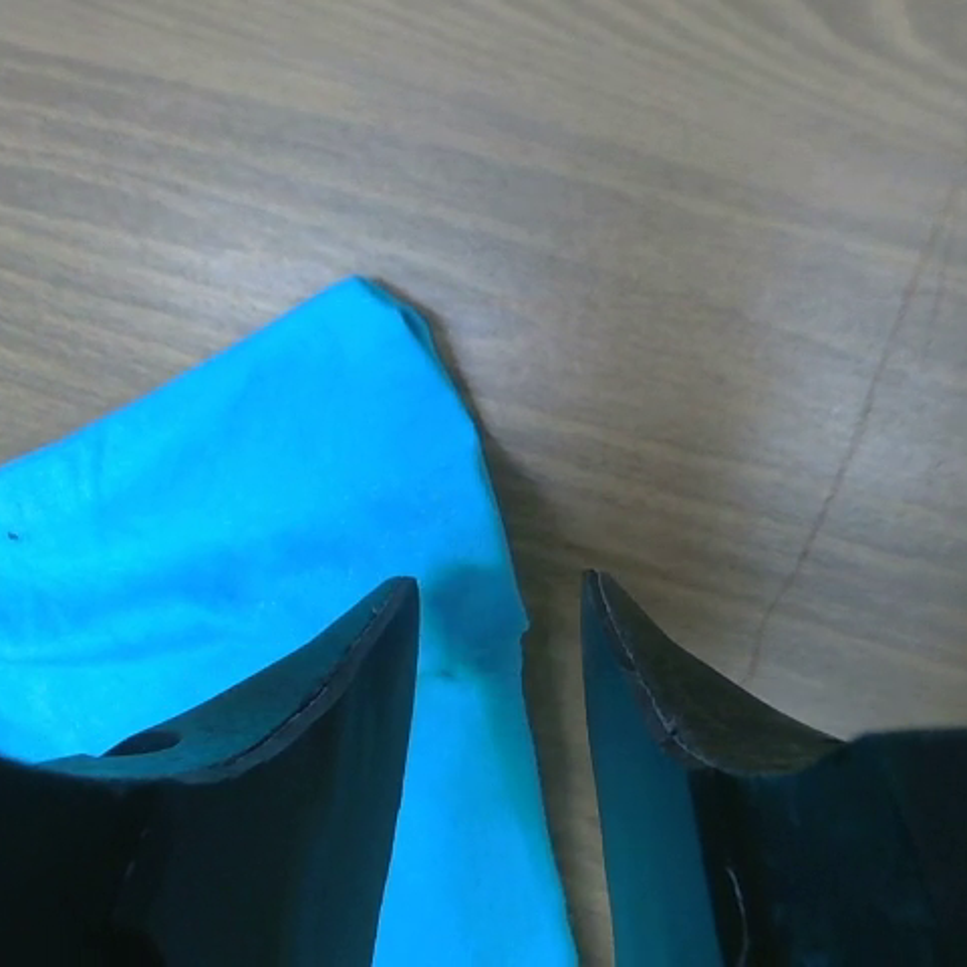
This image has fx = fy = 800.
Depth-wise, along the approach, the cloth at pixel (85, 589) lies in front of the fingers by 26 millimetres.
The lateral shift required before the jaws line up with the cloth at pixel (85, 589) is 103 millimetres to the left.
